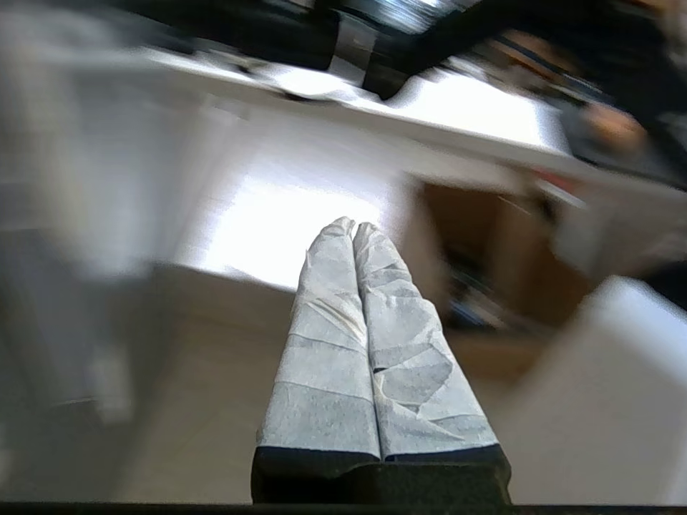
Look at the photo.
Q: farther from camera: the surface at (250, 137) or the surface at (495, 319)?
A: the surface at (250, 137)
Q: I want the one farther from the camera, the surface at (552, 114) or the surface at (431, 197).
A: the surface at (431, 197)
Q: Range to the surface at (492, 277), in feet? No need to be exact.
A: 6 feet
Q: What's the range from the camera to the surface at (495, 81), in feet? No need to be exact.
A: 4 feet
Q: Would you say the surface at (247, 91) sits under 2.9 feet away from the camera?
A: yep
